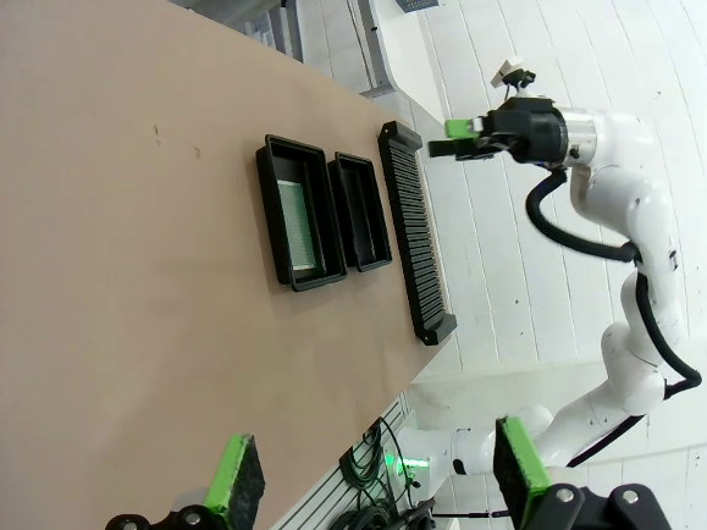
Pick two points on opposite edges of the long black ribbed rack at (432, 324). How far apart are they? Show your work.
True size ≈ 46.4 cm
Edge pixels: (396, 122), (438, 342)
Size in pixels = sqrt((438 - 396)^2 + (342 - 122)^2) = 224 px
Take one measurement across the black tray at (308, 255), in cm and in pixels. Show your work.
True size ≈ 18.9 cm
Edge pixels: (286, 139), (314, 287)
Size in pixels = sqrt((314 - 286)^2 + (287 - 139)^2) = 151 px
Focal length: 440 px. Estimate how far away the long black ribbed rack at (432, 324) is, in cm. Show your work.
Distance = focal length * true size / size in pixels = 440 * 46.4 / 224 = 91.1 cm
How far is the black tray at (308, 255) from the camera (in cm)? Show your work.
Distance = focal length * true size / size in pixels = 440 * 18.9 / 151 = 55.1 cm
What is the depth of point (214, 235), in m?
0.42
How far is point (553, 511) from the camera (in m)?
0.09
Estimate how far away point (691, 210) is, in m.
1.62
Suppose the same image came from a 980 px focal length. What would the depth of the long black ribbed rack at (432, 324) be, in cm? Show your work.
Distance = focal length * true size / size in pixels = 980 * 46.4 / 224 = 203.0 cm
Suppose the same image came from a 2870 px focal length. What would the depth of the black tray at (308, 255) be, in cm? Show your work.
Distance = focal length * true size / size in pixels = 2870 * 18.9 / 151 = 359.2 cm
